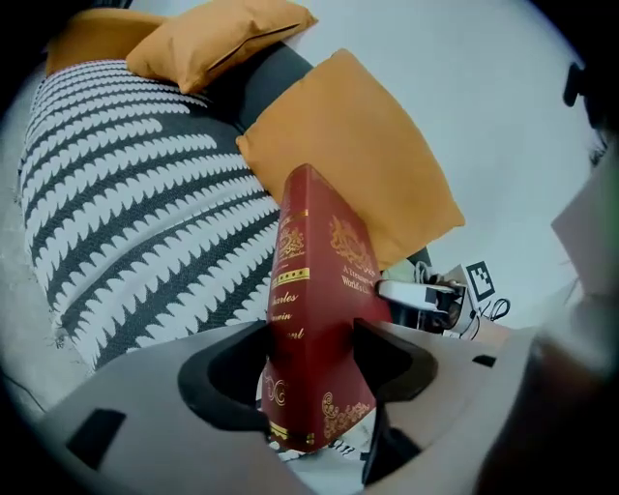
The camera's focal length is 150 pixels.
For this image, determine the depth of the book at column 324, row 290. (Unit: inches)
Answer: Depth: 3.7 inches.
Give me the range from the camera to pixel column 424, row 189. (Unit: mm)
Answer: Its depth is about 233 millimeters.
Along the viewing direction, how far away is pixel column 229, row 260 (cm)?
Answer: Close to 19.8 centimeters.
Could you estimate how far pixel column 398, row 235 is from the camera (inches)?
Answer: Pixel column 398, row 235 sits about 11.4 inches away.
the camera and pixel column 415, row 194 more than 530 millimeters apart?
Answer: No.
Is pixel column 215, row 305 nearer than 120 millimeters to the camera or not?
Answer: No.
